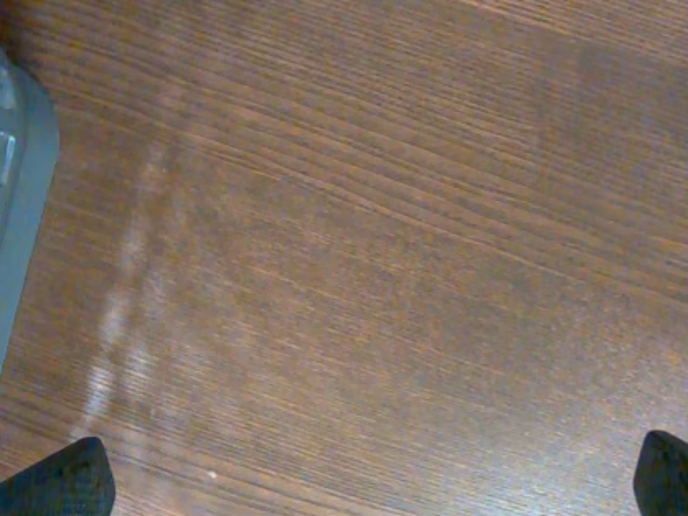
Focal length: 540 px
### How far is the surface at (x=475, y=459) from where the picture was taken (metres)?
around 0.253m

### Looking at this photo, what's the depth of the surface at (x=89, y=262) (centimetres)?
around 27.6cm

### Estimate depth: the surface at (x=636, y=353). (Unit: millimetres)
around 241mm

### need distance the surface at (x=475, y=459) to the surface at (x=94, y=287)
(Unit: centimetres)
around 20.7cm

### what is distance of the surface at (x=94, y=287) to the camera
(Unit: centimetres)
around 27.6cm

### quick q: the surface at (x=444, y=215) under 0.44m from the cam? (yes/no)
yes

